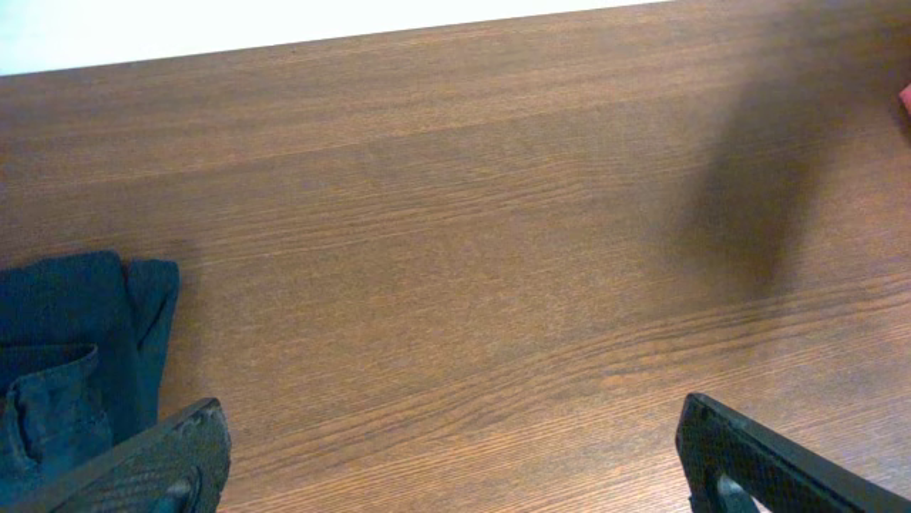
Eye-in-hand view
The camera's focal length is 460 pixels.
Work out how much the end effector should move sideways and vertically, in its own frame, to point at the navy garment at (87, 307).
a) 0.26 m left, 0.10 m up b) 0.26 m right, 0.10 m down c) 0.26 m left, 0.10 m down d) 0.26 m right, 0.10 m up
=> c
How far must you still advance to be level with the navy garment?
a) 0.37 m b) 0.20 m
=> b
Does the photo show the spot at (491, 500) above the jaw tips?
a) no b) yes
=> a
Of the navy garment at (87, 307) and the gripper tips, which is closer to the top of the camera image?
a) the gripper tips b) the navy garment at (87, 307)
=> b
